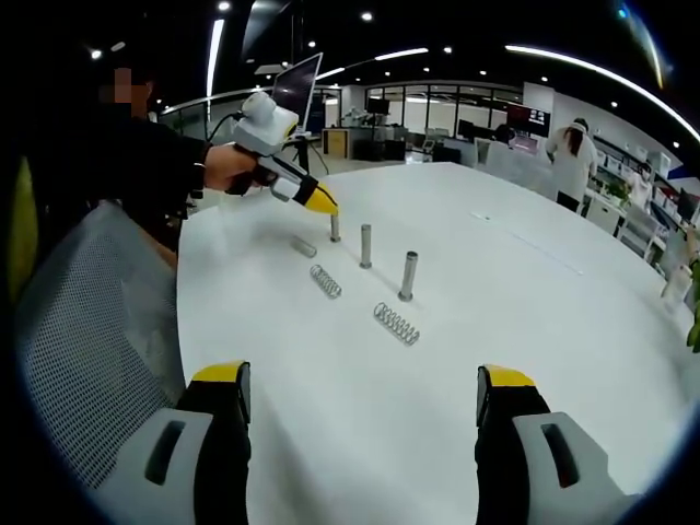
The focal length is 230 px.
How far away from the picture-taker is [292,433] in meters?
0.14

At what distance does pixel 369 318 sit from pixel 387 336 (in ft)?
0.09

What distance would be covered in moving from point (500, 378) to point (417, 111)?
6.58 metres

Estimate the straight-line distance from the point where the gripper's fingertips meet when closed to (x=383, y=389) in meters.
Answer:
0.06

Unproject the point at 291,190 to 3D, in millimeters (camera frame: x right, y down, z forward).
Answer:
(-84, -95, 272)

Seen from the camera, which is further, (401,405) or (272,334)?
(272,334)

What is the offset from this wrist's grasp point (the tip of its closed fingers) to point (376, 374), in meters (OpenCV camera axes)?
(0.011, 0.030, 0.055)

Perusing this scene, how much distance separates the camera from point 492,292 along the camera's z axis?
0.860 feet

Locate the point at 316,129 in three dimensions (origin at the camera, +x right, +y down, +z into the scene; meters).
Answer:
(-1.079, -3.531, 5.158)

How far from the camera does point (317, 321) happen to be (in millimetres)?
229

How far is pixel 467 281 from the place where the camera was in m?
0.28

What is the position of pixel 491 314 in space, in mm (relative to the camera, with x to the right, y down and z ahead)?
(154, 55, 232)

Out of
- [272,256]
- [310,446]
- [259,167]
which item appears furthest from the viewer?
[272,256]

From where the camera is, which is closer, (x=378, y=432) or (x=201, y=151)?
(x=378, y=432)

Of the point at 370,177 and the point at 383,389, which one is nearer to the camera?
the point at 383,389

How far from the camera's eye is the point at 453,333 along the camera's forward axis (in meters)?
0.21

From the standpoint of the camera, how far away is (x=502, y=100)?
3645 millimetres

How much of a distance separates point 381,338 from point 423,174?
71.4cm

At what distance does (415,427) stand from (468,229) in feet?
1.22

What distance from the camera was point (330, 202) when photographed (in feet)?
1.00

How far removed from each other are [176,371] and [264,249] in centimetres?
22.3

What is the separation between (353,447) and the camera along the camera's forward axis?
0.13 m

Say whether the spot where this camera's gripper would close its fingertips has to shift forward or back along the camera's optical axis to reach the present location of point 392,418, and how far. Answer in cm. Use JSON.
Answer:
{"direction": "forward", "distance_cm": 2.3}

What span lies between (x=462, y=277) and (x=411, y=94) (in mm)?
6552

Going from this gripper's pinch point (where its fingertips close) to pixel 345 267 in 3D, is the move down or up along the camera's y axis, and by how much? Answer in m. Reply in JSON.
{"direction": "up", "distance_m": 0.061}

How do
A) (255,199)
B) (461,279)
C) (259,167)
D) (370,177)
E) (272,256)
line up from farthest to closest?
(370,177), (255,199), (272,256), (461,279), (259,167)

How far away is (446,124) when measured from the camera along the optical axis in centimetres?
473.5
